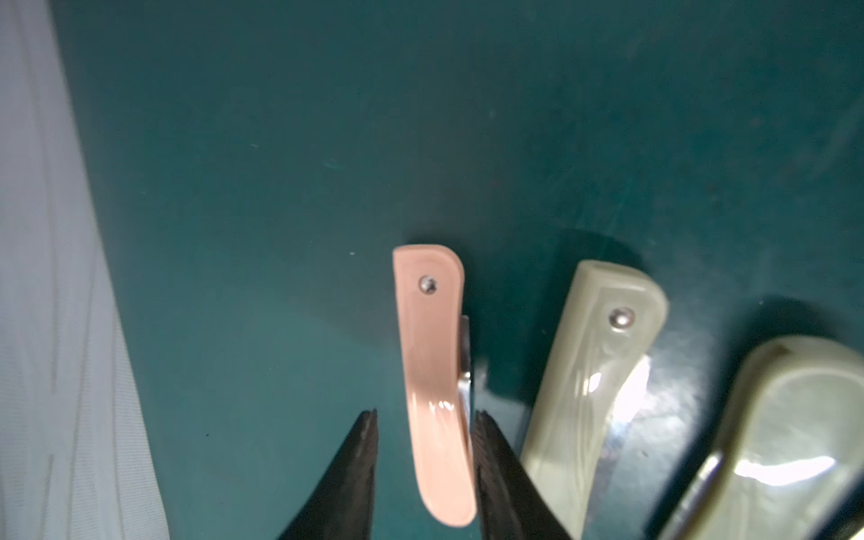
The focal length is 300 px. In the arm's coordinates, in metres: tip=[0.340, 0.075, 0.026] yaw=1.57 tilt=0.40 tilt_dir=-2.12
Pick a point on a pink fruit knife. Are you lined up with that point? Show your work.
Pink fruit knife: pixel (435, 398)
Going straight down, the gripper lands at: (433, 421)
Error right in the picture ~ 0.001 m
Error up in the picture ~ 0.009 m
Picture right, in the arm's axes = (cos(yaw), sin(yaw)) = (cos(1.57), sin(1.57)) = (0.001, 1.000)
Picture up, in the arm's axes = (-sin(yaw), cos(yaw)) = (-1.000, 0.001)
Move = error right * picture right + error up * picture up = 0.001 * (0.001, 1.000) + 0.009 * (-1.000, 0.001) = (-0.009, 0.001) m
Goal = tip + move = (0.340, 0.075) + (-0.009, 0.001) = (0.331, 0.076) m
Distance to move = sqrt((-0.009)**2 + 0.001**2) = 0.009 m
Lined up (within 0.02 m)? 0.009 < 0.02, so yes
